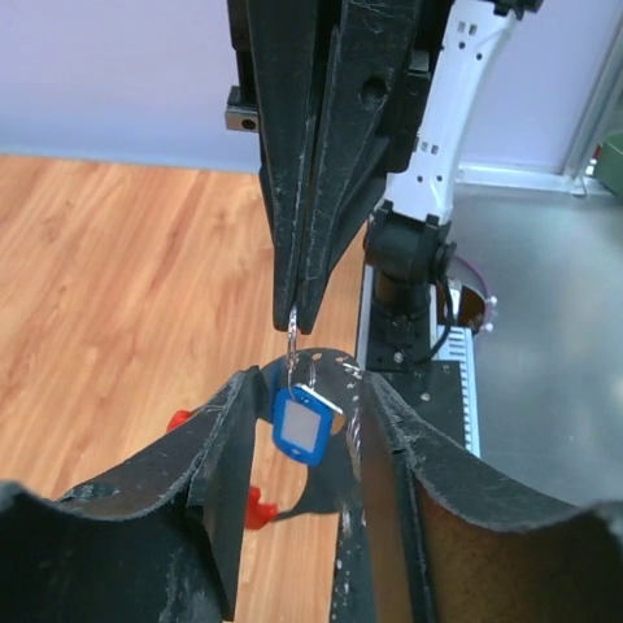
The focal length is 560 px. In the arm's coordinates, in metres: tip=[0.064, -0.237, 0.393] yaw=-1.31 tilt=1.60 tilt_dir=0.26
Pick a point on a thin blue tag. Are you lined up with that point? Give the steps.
Thin blue tag: pixel (303, 409)
Spot straight below the gripper: below the picture
Offset right in the picture ≈ -0.002 m
Offset up in the picture ≈ 0.020 m
Picture right, in the arm's axes = (cos(yaw), sin(yaw)) = (cos(-1.31), sin(-1.31)) = (0.258, -0.966)
Picture up, in the arm's axes = (-sin(yaw), cos(yaw)) = (0.966, 0.258)
Move = offset right · picture right + offset up · picture up = -0.002 · (0.258, -0.966) + 0.020 · (0.966, 0.258) = (0.019, 0.007) m
New position = tip + move = (0.064, -0.237) + (0.019, 0.007) = (0.083, -0.230) m
Length of the move = √(0.019² + 0.007²) = 0.02025 m
Lined up (within 0.02 m)? 0.02025 ≥ 0.02, so no
